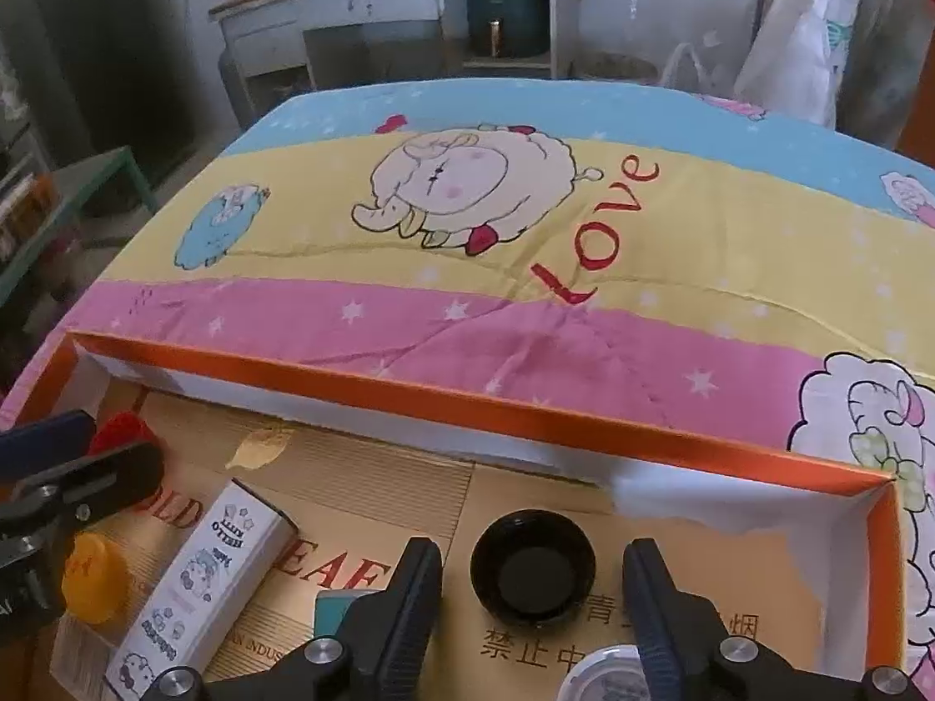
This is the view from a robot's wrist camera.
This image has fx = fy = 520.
The z-distance from the camera to the black bottle cap at (534, 563) is 123 millimeters.
The black bottle cap at (534, 563) is roughly 30 millimeters across.
